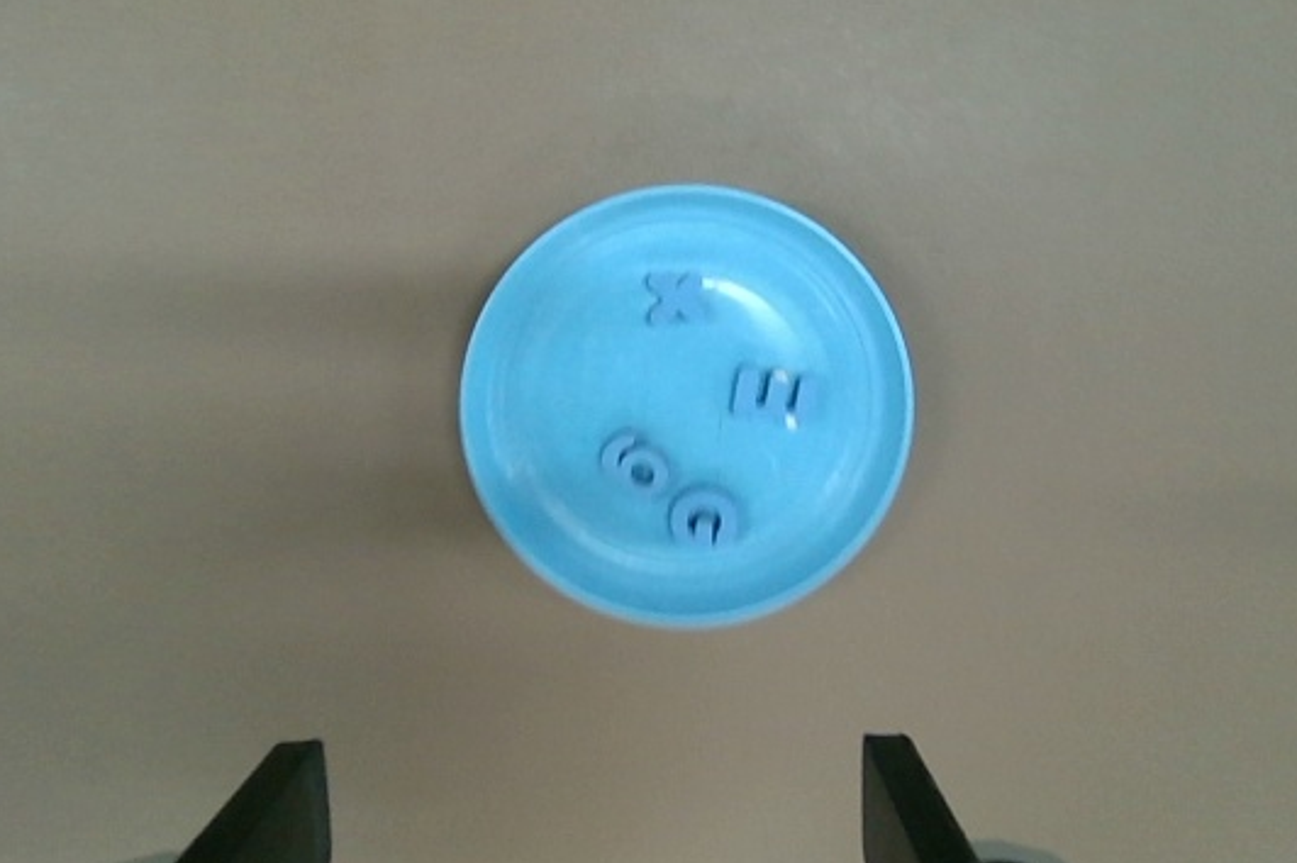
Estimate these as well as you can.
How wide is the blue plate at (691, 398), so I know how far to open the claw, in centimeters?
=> 19.6 cm
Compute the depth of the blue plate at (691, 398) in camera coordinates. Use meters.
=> 0.431 m
